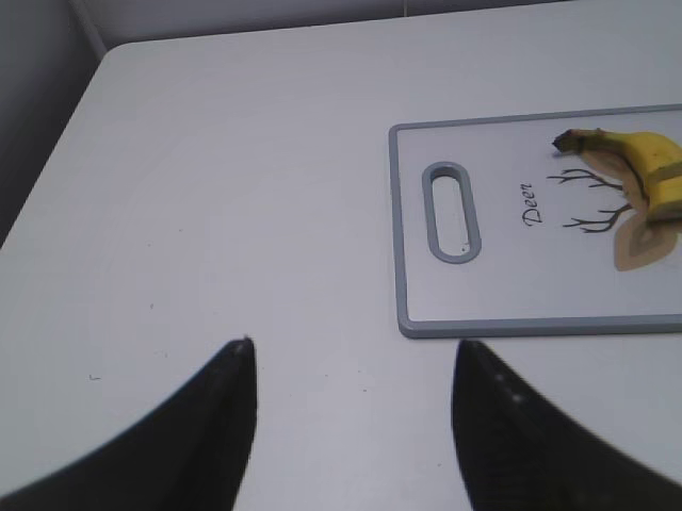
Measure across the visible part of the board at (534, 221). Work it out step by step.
Physical size ≈ 18.8 cm
Edges: (393, 226), (638, 219)
Size in pixels = √((638 - 393)² + (226 - 219)²) = 245 px
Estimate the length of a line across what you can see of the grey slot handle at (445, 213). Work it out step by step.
Physical size ≈ 4.0 cm
Edges: (426, 217), (475, 208)
Size in pixels = √((475 - 426)² + (217 - 208)²) = 50 px
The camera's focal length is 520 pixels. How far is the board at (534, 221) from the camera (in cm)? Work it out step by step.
Distance = focal length × physical size / size in pixels = 520 × 18.8 / 245 = 39.9 cm
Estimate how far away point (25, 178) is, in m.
0.615
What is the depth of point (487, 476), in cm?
9.6
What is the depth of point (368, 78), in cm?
57.4
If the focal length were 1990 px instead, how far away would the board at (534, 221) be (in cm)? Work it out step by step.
Distance = focal length × physical size / size in pixels = 1990 × 18.8 / 245 = 152.7 cm
